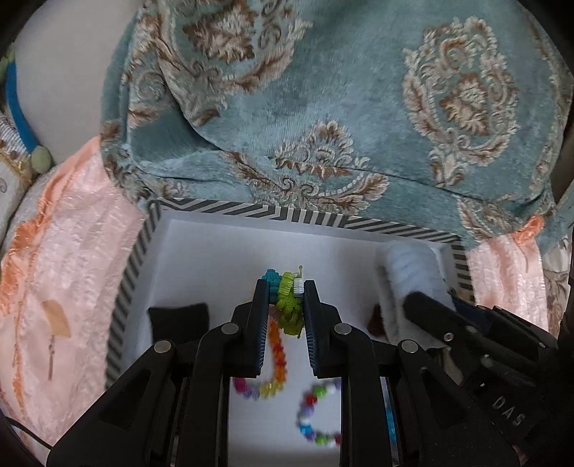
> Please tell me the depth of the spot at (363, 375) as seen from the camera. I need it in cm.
The camera is 5.4 centimetres from the spot at (363, 375).
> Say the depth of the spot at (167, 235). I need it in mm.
201 millimetres, roughly.
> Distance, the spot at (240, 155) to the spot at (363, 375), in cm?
I get 23.9 centimetres.
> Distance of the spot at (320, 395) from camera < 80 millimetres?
no
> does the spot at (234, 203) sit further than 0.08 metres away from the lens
yes
